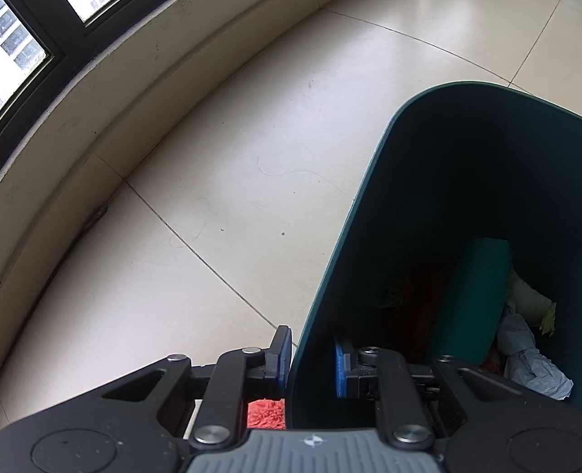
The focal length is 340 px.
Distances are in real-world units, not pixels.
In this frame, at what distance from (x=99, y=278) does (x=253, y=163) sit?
351mm

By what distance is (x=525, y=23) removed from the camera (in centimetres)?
59.2

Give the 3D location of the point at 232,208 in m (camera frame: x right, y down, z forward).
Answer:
(-0.093, -0.045, 0.541)

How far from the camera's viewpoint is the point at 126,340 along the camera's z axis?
49.6 cm

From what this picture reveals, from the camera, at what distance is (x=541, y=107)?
6.14 inches

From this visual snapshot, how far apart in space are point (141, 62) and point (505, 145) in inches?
24.20

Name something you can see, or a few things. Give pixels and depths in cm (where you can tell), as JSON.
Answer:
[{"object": "dark teal trash bin", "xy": [520, 205], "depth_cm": 24.1}, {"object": "red mat", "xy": [266, 414]}]

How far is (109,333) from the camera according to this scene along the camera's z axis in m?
0.509

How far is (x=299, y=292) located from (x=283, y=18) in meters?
0.642

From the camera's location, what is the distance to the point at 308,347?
124 millimetres

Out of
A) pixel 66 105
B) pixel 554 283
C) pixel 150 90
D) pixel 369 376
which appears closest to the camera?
pixel 369 376

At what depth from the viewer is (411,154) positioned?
20.3cm

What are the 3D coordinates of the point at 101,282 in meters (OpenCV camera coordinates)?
(-0.347, 0.079, 0.554)

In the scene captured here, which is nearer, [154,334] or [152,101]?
[154,334]

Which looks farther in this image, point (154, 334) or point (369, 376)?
point (154, 334)

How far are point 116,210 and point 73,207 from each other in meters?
0.097

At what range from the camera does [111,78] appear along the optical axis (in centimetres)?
51.9

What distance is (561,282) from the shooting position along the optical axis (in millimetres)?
261
